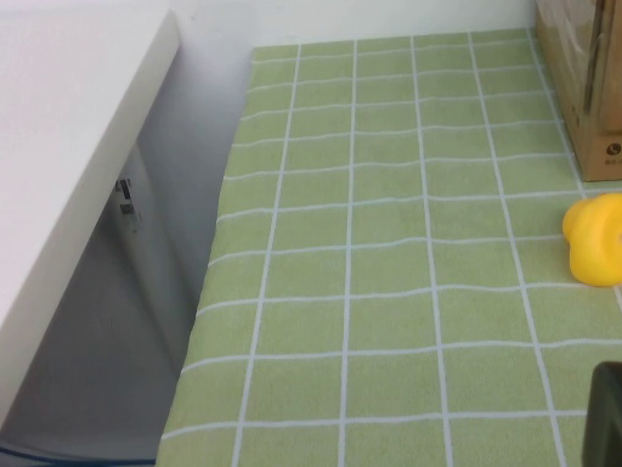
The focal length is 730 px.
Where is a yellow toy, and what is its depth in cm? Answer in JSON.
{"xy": [608, 240], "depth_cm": 41.4}
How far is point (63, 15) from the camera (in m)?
0.68
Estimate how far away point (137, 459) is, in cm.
95.3
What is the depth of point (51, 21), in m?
0.67
